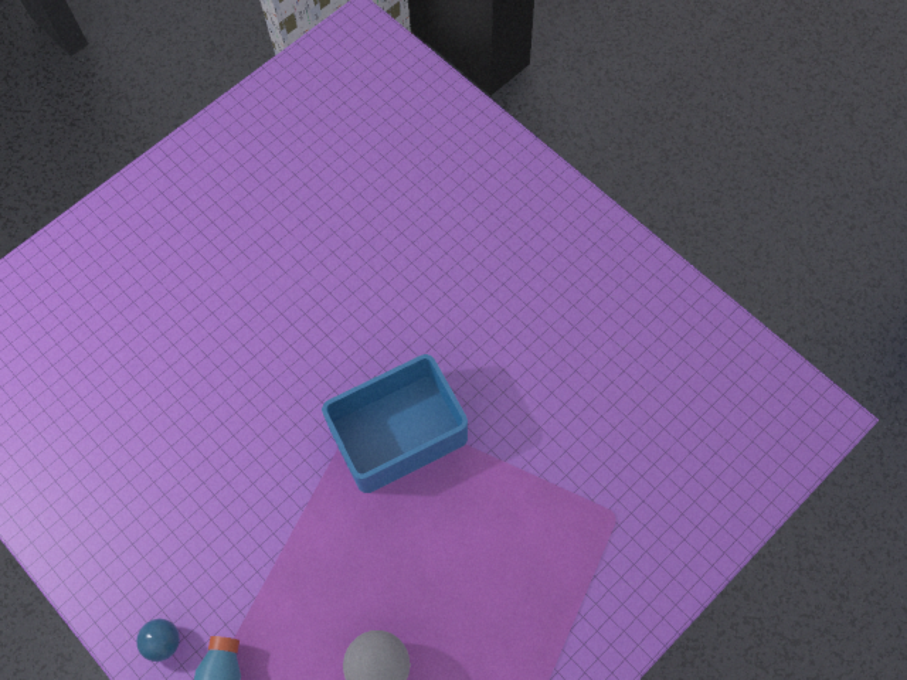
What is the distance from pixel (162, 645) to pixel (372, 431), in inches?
About 12.3 inches

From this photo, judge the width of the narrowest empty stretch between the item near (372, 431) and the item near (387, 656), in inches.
About 6.0 inches

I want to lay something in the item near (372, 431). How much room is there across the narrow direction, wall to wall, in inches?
About 3.5 inches

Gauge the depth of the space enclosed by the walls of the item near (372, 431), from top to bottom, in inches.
About 2.1 inches

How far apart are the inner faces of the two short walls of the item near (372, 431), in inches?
About 4.9 inches

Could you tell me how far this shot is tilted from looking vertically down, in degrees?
About 24 degrees

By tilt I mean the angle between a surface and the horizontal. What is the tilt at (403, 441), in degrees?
About 0 degrees

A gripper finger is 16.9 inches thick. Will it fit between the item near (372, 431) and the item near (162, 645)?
No

